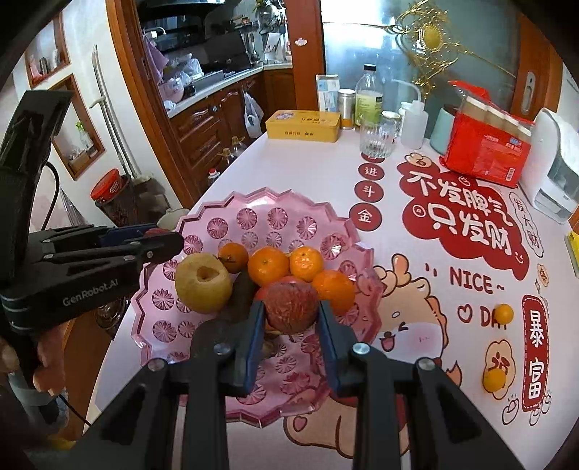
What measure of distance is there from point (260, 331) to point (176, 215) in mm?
1378

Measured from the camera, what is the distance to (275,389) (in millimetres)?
172

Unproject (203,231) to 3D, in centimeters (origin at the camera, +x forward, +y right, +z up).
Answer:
(29.0, -12.0, 2.4)

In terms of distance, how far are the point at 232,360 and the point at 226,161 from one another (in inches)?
60.19

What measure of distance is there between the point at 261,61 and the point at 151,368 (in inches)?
95.88

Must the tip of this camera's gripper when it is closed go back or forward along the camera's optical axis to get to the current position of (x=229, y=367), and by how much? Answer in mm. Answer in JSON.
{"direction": "back", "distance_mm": 56}

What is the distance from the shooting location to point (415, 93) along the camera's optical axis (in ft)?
1.480

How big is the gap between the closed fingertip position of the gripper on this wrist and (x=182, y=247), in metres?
0.100

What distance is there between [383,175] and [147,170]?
127.0 cm

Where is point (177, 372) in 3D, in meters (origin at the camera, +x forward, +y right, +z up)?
(0.066, -0.043, -0.047)

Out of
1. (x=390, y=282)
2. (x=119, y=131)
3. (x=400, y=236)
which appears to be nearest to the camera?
(x=390, y=282)

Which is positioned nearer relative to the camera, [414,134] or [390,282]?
[390,282]

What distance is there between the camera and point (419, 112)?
39.3 cm

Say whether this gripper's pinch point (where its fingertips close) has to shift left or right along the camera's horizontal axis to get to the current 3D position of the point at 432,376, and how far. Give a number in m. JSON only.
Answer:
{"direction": "right", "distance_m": 0.051}

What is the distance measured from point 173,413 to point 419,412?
0.086m

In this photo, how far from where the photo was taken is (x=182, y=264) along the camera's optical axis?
0.744 feet

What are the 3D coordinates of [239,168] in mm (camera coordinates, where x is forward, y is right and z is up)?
(459, -112, 179)

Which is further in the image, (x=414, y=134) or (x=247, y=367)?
(x=414, y=134)

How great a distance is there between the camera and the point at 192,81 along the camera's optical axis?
3.248 ft

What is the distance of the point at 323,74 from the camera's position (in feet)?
1.601

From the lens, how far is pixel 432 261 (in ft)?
0.922

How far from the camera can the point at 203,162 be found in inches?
50.72

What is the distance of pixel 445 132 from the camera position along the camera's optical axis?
40.0 cm

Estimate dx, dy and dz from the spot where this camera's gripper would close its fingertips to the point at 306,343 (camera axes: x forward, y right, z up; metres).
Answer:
(0.090, 0.016, -0.064)

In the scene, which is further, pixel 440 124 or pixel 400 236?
pixel 440 124

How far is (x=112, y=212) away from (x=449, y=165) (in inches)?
55.58

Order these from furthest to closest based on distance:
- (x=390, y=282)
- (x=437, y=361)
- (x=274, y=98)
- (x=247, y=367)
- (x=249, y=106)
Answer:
(x=274, y=98), (x=249, y=106), (x=390, y=282), (x=437, y=361), (x=247, y=367)
